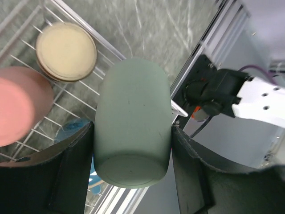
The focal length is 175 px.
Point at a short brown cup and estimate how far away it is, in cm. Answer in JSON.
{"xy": [66, 51], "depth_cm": 19.5}
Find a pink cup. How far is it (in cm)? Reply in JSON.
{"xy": [20, 105], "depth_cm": 14.7}
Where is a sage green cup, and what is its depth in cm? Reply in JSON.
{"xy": [131, 142], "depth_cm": 11.1}
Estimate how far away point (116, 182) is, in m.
0.126
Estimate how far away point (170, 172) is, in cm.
46.1
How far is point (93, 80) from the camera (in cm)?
33.9
